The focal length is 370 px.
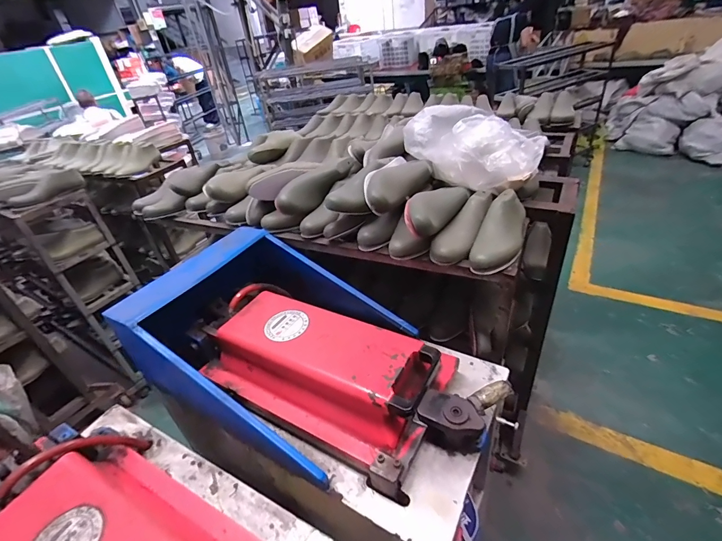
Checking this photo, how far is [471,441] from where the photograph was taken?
663 mm

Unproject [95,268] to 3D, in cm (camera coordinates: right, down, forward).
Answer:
(-127.0, -0.9, 177.4)

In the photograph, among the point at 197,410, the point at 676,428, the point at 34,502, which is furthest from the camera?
the point at 676,428

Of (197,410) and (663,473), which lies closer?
(197,410)

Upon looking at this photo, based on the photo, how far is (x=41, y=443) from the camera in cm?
64.4

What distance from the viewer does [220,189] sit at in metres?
1.047

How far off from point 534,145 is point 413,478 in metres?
0.830

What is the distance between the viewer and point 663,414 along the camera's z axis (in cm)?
172.5

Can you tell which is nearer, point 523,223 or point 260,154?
point 523,223

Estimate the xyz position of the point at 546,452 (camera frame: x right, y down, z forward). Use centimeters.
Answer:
(73.2, 71.8, 146.5)

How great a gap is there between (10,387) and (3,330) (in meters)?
0.247

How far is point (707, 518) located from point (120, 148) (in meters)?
2.832

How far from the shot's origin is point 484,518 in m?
1.264

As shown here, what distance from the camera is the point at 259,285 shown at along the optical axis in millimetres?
944

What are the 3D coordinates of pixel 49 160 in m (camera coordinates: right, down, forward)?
(-1.545, -0.546, 1.842)

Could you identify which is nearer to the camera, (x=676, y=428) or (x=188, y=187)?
(x=188, y=187)

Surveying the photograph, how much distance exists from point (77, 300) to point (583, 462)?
85.86 inches

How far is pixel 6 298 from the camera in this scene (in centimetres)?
140.5

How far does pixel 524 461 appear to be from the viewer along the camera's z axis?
4.622ft

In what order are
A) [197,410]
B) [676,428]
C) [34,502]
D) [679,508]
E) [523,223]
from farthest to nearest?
1. [676,428]
2. [679,508]
3. [523,223]
4. [197,410]
5. [34,502]

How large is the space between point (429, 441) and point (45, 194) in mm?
1709

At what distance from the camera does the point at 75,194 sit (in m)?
1.498

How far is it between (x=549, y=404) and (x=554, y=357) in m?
0.450
